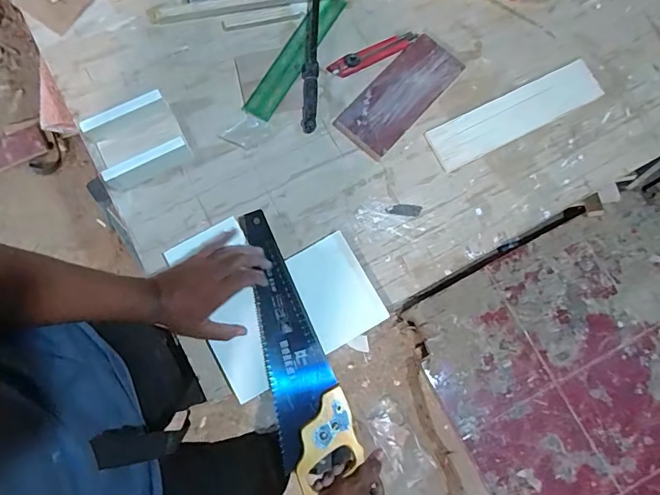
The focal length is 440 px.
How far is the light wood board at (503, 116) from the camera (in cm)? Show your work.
Opposite edges: (434, 154), (593, 75)
Real size across the line of sight ≈ 28.2 cm
Apparent size = √((593 − 434)² + (154 − 75)²) = 178 px
Depth = focal length × real size / apparent size = 440 × 28.2 / 178 = 69.7 cm
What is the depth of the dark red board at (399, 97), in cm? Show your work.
Opposite edges: (444, 48), (354, 143)
Real size across the line of sight ≈ 20.6 cm
Apparent size = √((444 − 354)² + (143 − 48)²) = 131 px
Depth = focal length × real size / apparent size = 440 × 20.6 / 131 = 69.2 cm
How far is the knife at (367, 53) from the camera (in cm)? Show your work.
Opposite edges: (330, 72), (416, 33)
Real size across the line of sight ≈ 15.3 cm
Apparent size = √((416 − 330)² + (72 − 33)²) = 94 px
Depth = focal length × real size / apparent size = 440 × 15.3 / 94 = 71.6 cm
